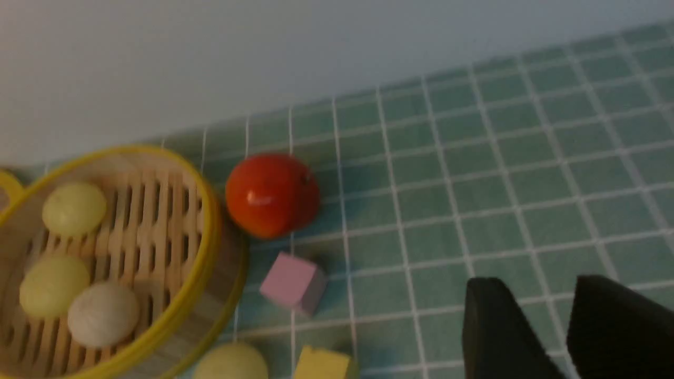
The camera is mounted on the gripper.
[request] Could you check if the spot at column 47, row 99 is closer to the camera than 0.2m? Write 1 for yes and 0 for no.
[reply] 0
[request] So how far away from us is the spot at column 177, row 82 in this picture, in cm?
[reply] Its depth is about 48.5cm.
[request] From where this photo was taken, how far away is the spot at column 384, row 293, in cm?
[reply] Estimated at 37.3cm.
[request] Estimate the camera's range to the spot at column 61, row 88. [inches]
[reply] 19.0in from the camera.
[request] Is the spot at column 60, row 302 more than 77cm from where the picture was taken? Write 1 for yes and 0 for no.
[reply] 0
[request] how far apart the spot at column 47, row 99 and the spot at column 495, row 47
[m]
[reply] roughly 0.457m
